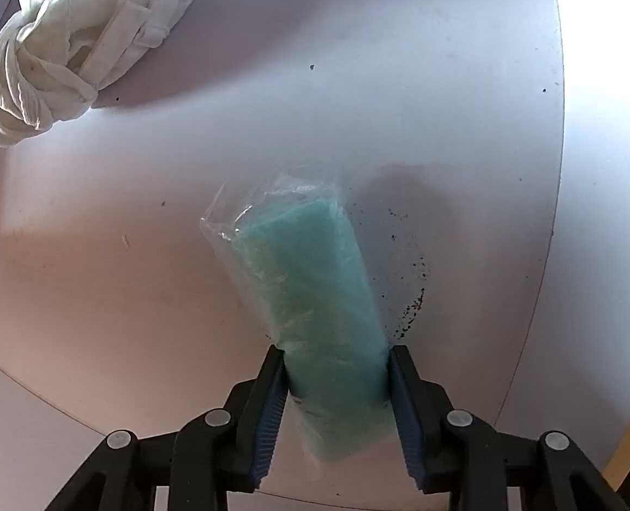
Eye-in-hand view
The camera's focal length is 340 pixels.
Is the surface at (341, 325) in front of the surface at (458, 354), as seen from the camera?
yes
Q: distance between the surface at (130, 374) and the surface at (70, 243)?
approx. 82 mm
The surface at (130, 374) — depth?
approx. 160 mm
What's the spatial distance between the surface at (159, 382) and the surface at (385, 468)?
approx. 130 mm
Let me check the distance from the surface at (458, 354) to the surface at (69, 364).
approx. 230 mm
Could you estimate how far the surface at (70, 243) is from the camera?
approx. 156 mm
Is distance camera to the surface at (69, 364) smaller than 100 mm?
no
